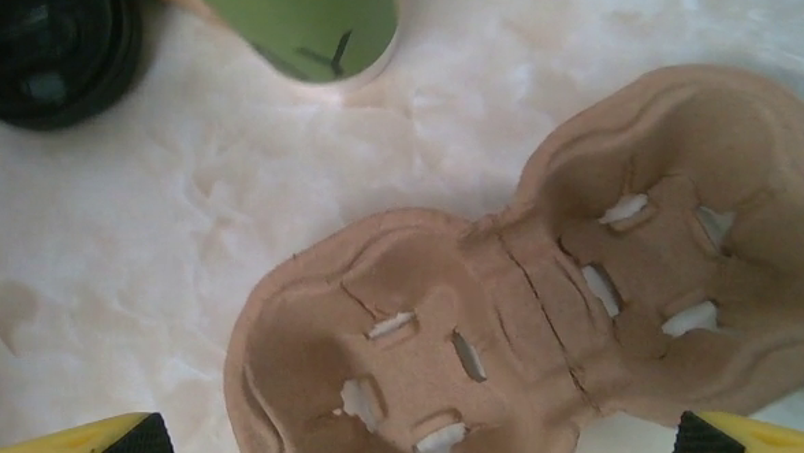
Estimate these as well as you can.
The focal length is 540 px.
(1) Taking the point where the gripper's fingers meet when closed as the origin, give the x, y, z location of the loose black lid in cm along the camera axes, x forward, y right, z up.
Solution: (15.8, -17.8, 13.5)
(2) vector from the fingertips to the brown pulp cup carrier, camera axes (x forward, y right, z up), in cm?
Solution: (7.3, 3.3, 0.3)
